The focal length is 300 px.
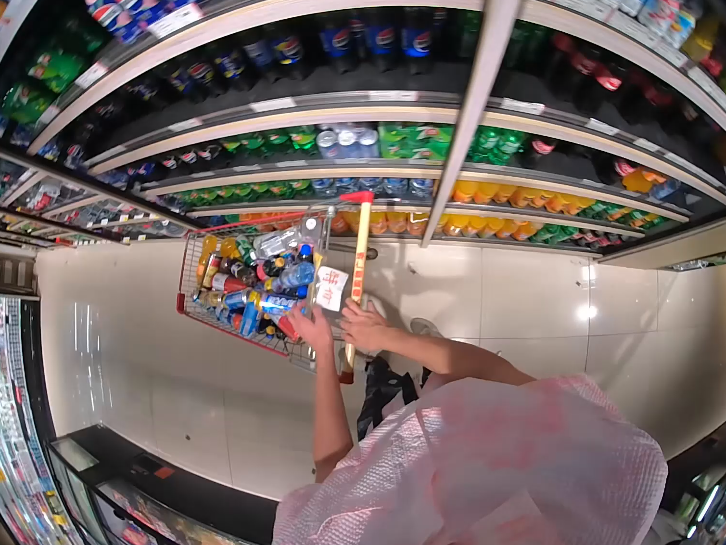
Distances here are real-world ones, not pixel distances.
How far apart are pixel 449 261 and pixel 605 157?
106.7 centimetres

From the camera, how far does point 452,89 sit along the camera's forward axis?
553 millimetres

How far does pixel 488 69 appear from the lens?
1.041 ft

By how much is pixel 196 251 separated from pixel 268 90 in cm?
87.5

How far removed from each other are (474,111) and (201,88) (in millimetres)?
629

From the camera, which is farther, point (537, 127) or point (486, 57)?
point (537, 127)

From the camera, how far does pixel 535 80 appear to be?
1.654 feet

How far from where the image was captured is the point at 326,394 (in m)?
0.579

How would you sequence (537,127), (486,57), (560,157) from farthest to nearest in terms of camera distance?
(560,157), (537,127), (486,57)

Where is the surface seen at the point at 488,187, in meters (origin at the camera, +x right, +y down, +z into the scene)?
(0.473, -0.321, 1.011)

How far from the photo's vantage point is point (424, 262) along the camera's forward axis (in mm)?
1689

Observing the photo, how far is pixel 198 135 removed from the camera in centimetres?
67.6

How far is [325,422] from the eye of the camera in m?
0.535

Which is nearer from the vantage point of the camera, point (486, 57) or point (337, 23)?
point (486, 57)

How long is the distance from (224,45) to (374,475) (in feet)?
2.607

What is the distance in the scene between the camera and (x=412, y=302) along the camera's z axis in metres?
1.648

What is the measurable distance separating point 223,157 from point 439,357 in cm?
88.8

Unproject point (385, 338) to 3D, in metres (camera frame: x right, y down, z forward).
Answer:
(0.050, 0.144, 0.639)

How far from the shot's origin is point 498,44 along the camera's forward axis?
266 mm

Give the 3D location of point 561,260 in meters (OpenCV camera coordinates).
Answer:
(1.230, -0.083, 1.530)

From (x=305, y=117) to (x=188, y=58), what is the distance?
0.331 metres

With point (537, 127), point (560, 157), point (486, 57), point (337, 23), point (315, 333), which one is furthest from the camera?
point (560, 157)
